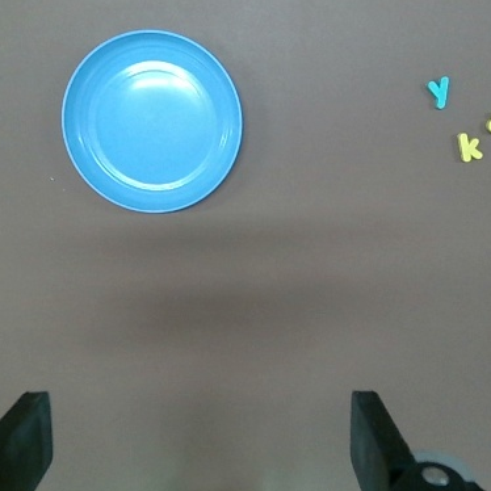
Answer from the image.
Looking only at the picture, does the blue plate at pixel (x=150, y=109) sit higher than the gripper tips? Yes.
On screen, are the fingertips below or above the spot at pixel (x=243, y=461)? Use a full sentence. The fingertips appear above the spot at pixel (x=243, y=461) in the camera image.
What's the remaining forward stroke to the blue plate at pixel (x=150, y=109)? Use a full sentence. For the fingertips to be even with the blue plate at pixel (x=150, y=109), the arm must advance 41.9 centimeters.
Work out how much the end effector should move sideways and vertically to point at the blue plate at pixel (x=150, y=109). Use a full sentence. Depth aside, aligning with the blue plate at pixel (x=150, y=109) needs a move of 8.5 centimeters left and 13.9 centimeters up.
